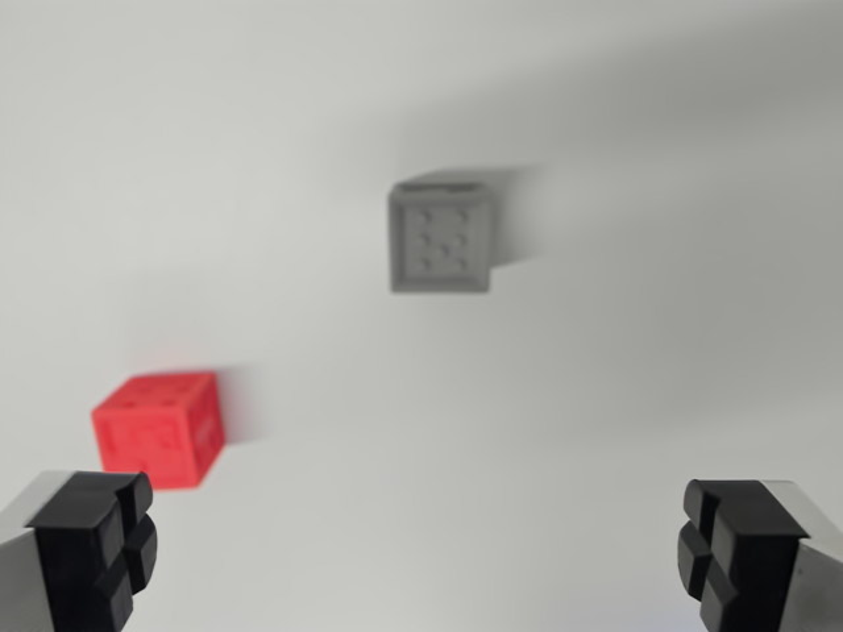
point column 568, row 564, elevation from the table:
0.0 in
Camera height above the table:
15.9 in
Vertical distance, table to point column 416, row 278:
2.0 in
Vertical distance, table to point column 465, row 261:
2.0 in
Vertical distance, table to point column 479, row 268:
2.0 in
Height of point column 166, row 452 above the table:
2.0 in
